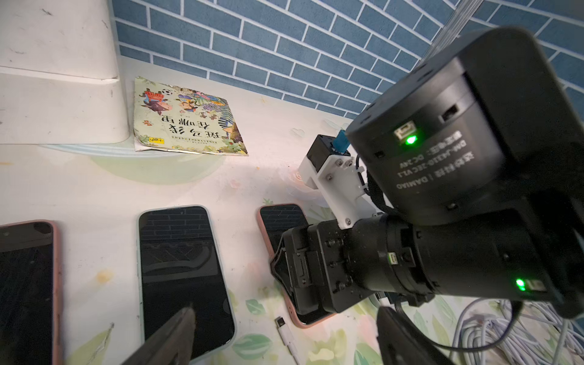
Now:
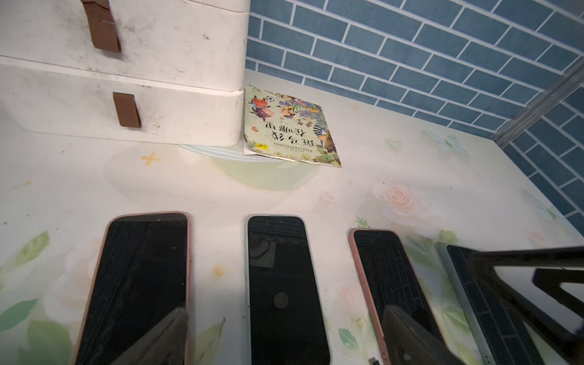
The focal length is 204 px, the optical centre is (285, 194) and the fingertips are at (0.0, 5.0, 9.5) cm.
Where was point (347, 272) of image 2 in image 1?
[255, 248]
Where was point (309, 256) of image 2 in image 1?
[212, 241]
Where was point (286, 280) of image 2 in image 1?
[188, 269]
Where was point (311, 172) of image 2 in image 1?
[217, 162]
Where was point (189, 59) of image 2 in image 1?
[28, 38]
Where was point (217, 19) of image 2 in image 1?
out of view
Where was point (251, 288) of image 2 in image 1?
[144, 285]
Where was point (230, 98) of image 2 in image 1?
[101, 87]
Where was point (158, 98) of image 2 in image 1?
out of view
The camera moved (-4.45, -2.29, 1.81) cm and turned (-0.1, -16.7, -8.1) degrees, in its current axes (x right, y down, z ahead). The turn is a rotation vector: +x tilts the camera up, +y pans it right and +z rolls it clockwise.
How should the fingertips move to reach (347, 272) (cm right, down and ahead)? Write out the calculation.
Same point in image 1: (255, 248)
Lens distortion: small
Without the rotation = (255, 248) rotated by (0.1, 16.7, 8.1) degrees = (307, 247)
Disparity in x = 307 - 347 = -40 px
Pixels from centre = 307 - 285 = 22 px
Depth = (focal length × move right - pixels from centre × move ahead) / disparity = (204 × (-4.45) - 22 × 1.81) / (-40) = (-907.8 - 39.82) / (-40) = -947.62 / (-40) = 23.7 cm
Right of the camera ≈ 7.2 cm
Down from the camera ≈ 8.3 cm
Offset = (right, down, depth) - fingertips = (7.2, 8.3, 23.7) - (0.0, 5.0, 9.5) = (7.2, 3.3, 14.2) cm
Between the fingers? no
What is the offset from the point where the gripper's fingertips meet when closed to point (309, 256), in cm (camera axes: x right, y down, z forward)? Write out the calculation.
Same point in image 1: (212, 241)
Lens distortion: small
Without the rotation = (212, 241) rotated by (0.1, 16.7, 8.1) degrees = (269, 232)
Disparity in x = 269 - 309 = -40 px
Pixels from centre = 269 - 285 = -16 px
Depth = (focal length × move right - pixels from centre × move ahead) / disparity = (204 × (-4.45) - (-16) × 1.81) / (-40) = (-907.8 - (-28.96)) / (-40) = -878.84 / (-40) = 22.0 cm
Right of the camera ≈ 2.6 cm
Down from the camera ≈ 6.2 cm
Offset = (right, down, depth) - fingertips = (2.6, 6.2, 22.0) - (0.0, 5.0, 9.5) = (2.6, 1.2, 12.5) cm
Between the fingers? no
